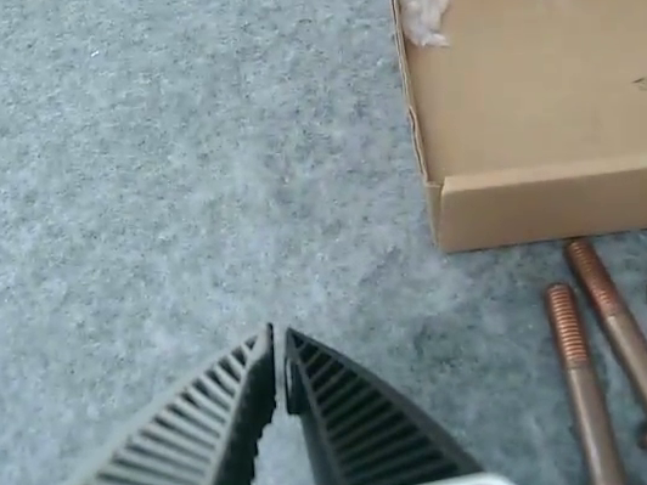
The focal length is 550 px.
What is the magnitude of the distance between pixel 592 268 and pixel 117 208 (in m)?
0.171

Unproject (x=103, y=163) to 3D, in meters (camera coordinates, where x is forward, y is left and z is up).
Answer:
(0.225, 0.090, 0.032)

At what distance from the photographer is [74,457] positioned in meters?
0.175

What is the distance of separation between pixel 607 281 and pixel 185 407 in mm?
134

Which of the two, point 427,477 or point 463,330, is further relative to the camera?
point 463,330

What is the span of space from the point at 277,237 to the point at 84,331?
0.247 feet

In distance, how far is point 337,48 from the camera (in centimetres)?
24.3

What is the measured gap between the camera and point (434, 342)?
0.585 ft

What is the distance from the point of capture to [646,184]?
0.151 metres

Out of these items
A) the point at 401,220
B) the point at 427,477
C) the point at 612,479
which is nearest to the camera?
the point at 427,477

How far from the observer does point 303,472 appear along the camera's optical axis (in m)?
0.165

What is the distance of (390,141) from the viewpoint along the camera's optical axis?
0.715 ft

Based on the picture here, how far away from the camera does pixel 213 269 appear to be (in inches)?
7.80

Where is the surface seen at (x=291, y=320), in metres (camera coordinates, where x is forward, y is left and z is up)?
(0.186, 0.011, -0.026)

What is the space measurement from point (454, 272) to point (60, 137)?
17.3 centimetres

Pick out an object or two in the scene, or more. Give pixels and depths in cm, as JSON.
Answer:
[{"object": "box", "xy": [546, 90], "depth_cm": 21.2}]

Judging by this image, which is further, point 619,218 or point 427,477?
point 619,218

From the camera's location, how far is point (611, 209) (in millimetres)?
164
